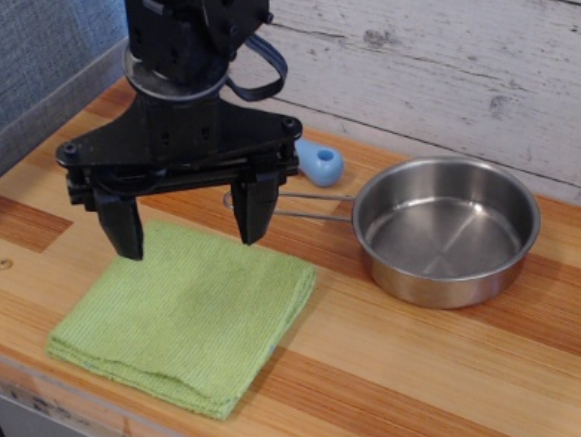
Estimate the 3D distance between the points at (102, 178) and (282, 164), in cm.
7.9
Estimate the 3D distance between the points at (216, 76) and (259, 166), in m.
0.062
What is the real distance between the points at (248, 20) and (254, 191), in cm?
8.8
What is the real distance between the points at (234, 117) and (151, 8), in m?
0.083
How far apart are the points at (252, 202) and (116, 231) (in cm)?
6.1
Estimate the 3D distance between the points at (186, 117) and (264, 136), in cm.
4.2
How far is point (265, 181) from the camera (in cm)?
39.9
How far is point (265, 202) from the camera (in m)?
0.411
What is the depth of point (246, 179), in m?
0.401
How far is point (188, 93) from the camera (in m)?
0.336
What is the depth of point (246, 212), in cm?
41.9
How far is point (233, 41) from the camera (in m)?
0.332
